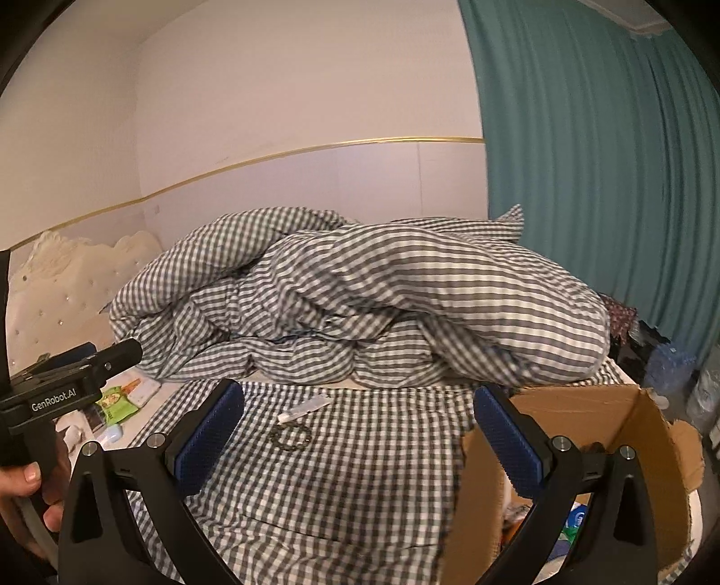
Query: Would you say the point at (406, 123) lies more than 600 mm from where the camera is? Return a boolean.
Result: true
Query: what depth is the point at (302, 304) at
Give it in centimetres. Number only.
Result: 52.1
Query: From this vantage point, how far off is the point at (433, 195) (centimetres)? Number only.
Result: 122.6
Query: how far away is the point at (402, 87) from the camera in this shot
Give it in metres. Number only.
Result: 1.009
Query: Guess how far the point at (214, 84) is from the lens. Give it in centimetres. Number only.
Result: 102.7
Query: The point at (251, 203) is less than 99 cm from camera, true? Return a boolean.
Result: false
